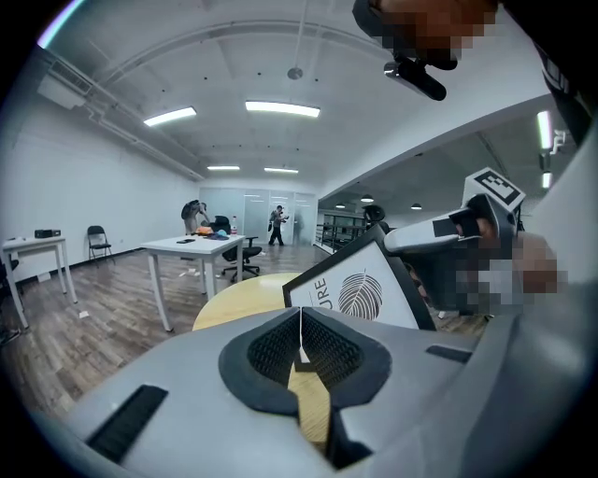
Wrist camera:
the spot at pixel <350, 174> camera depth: 332 cm.
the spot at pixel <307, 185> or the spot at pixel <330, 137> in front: The spot at pixel <330, 137>.
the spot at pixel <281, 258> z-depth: 374 cm.
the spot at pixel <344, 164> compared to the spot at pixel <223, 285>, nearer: The spot at pixel <223, 285>.
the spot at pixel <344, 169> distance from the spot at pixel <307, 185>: 244 cm.
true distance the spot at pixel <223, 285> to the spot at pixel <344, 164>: 411 cm.
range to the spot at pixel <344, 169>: 370 cm.
